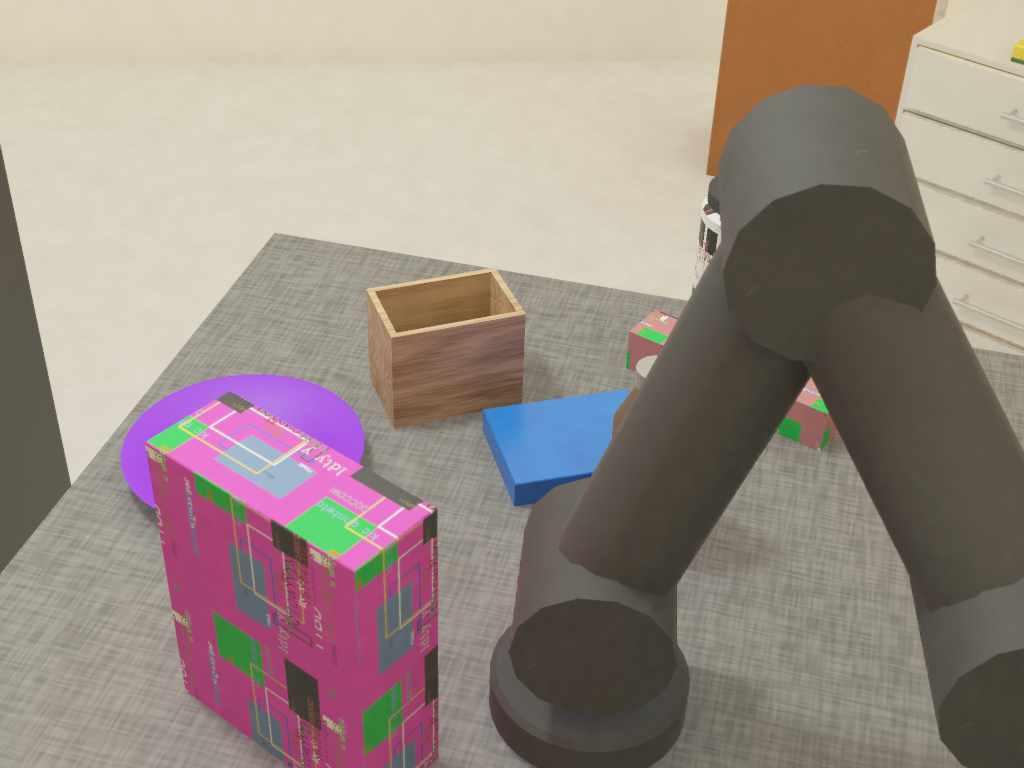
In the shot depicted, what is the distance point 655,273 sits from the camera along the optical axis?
2.824 meters

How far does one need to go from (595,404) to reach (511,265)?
1.733m

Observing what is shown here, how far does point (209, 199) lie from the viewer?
9.894 feet

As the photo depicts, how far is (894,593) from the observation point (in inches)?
38.95

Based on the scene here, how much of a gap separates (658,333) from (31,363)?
2.448 feet

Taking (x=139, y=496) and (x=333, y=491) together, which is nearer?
(x=333, y=491)

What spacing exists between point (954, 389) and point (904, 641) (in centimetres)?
36.3

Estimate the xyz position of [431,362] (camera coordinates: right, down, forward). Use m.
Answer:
(-0.063, -0.017, 1.098)

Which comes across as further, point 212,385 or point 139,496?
point 212,385

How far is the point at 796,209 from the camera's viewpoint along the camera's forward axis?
2.028 feet

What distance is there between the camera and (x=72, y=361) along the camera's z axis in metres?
2.524

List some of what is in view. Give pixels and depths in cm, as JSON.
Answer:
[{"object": "bin", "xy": [445, 353], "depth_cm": 109.8}]

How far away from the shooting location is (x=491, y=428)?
43.00 inches

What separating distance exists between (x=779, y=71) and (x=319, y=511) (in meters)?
2.459

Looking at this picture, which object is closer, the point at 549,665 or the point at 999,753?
the point at 999,753

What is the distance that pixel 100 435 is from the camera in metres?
2.357

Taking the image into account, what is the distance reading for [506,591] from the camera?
98.0 cm

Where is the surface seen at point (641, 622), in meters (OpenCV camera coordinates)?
(0.072, 0.133, 0.779)
